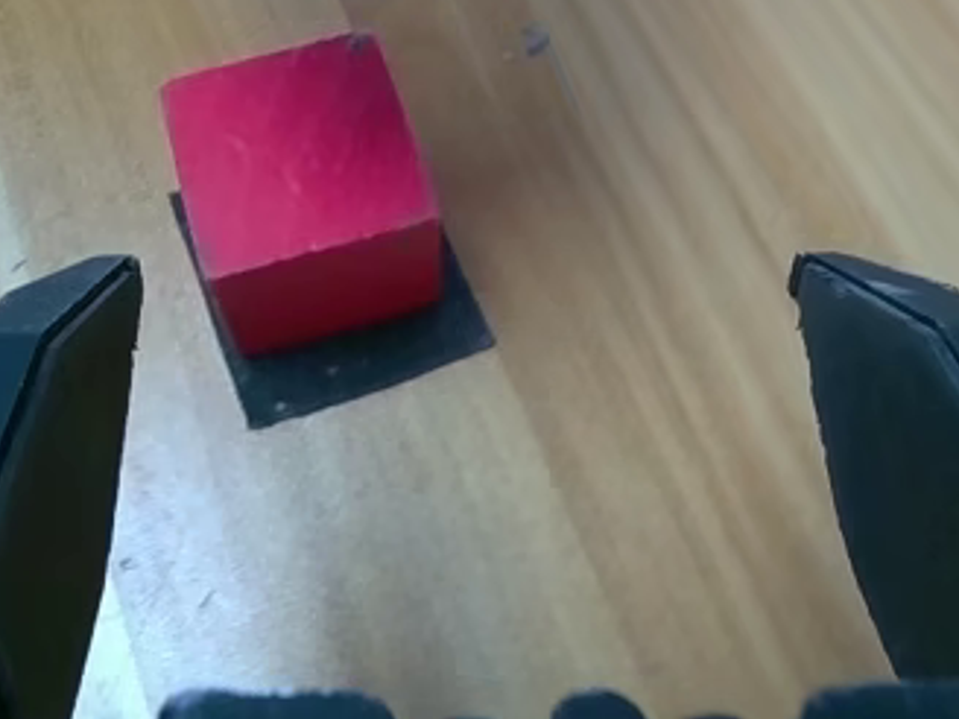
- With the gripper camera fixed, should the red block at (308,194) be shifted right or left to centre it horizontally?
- Right.
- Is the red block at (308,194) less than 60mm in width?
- Yes.
